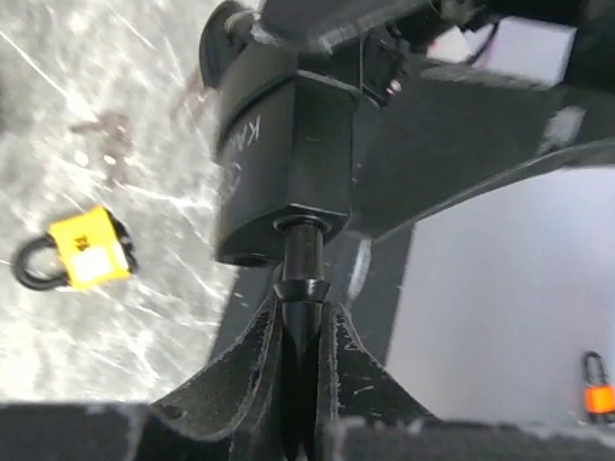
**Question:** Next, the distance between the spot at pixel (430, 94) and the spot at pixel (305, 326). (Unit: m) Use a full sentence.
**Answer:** A straight line from the spot at pixel (430, 94) to the spot at pixel (305, 326) would be 0.110m long.

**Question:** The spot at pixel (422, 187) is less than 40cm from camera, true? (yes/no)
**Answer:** yes

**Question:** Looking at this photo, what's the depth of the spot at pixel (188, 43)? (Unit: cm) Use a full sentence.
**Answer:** The spot at pixel (188, 43) has a depth from the camera of 45.0cm.

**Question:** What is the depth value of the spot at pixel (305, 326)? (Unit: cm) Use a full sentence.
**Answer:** The range from the camera to the spot at pixel (305, 326) is 11.8cm.

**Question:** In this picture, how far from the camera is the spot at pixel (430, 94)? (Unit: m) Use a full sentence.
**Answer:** The z-distance from the camera to the spot at pixel (430, 94) is 0.193m.

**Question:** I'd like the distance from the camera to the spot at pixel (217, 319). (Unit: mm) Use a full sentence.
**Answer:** The camera is separated from the spot at pixel (217, 319) by 423mm.

